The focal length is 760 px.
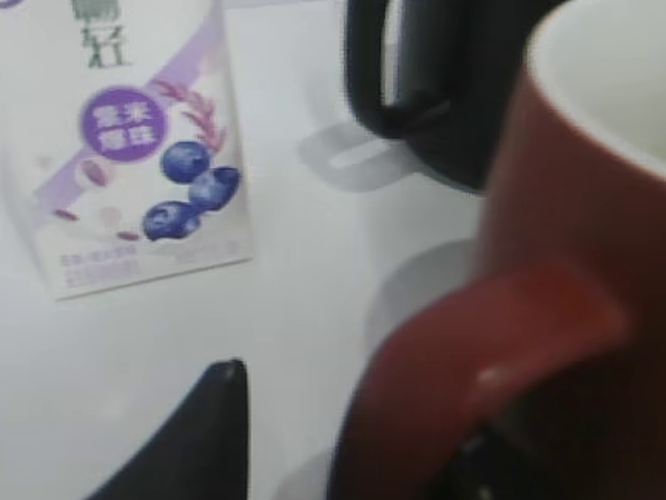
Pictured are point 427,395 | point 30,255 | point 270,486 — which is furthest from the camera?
point 30,255

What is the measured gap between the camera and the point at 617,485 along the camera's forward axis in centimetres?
11.1

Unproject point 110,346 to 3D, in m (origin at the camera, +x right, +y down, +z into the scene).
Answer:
(-0.053, 0.023, 0.181)

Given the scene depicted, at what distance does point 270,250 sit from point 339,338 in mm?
39

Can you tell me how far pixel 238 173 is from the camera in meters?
0.189

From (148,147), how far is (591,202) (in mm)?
108

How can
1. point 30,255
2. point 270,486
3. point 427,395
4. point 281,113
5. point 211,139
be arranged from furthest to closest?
point 281,113 > point 30,255 > point 211,139 > point 270,486 > point 427,395

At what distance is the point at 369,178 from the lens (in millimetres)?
236

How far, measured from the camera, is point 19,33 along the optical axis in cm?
15.2

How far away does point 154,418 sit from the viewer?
0.536 feet

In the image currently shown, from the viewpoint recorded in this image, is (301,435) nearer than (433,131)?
Yes

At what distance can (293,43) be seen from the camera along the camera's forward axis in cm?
32.1

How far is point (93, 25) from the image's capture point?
0.155 meters

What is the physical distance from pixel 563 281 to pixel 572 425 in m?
0.024

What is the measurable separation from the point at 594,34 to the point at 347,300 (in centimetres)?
8.9

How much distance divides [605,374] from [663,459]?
13mm

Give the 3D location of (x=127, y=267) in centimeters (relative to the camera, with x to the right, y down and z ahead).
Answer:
(-5.3, 0.5, 19.3)

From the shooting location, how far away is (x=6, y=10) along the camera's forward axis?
0.149 meters

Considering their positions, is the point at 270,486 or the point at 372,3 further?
the point at 372,3

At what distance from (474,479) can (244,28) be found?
0.287 m

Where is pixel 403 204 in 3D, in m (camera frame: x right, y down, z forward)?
(0.021, -0.013, 0.224)

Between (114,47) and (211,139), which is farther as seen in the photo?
(211,139)

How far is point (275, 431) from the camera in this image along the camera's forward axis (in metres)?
0.160
